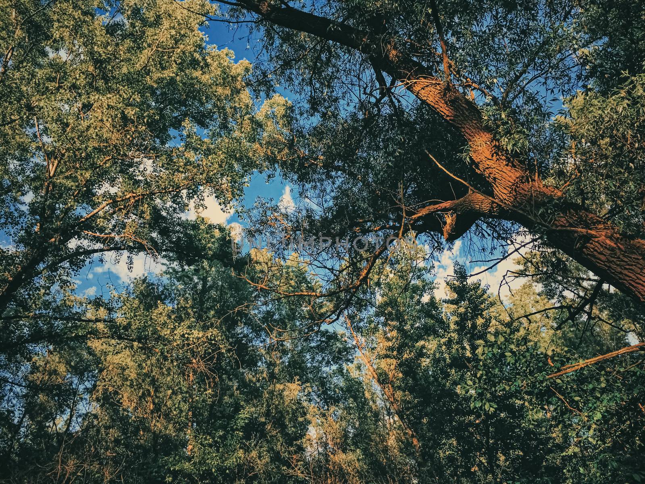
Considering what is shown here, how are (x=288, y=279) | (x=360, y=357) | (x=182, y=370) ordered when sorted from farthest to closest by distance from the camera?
1. (x=360, y=357)
2. (x=182, y=370)
3. (x=288, y=279)

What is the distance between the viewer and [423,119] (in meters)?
5.86

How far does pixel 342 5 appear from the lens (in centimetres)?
454

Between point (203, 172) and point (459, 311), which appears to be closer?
point (203, 172)

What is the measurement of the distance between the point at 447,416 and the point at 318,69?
19898 mm

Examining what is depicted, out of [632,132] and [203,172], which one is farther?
[203,172]

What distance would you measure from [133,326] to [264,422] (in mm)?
13580

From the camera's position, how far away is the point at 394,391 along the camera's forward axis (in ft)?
62.2

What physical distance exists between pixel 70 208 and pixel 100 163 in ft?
4.58

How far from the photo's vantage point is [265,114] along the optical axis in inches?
467

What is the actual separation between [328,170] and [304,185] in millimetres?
580

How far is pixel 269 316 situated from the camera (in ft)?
78.6

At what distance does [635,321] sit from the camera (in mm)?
7422

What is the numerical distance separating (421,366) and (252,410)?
1054cm

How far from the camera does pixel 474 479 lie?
1695 centimetres

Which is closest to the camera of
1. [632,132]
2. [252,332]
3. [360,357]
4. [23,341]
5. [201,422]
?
[632,132]

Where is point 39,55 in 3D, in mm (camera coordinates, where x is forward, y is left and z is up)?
(9422, 8138, 5365)

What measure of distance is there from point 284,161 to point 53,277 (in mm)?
7251

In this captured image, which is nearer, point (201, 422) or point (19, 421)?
point (19, 421)

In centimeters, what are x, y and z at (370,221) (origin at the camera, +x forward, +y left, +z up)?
(439, -64, 28)

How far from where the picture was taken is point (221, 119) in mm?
11297

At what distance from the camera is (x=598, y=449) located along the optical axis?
461 cm

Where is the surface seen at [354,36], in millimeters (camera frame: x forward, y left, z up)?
(4094, -406, 2563)
